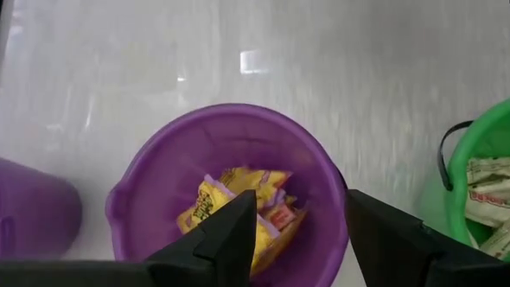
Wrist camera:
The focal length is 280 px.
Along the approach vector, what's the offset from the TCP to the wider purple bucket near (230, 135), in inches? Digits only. 5.3
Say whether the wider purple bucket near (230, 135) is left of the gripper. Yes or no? Yes
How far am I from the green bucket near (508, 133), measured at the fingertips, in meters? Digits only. 0.229
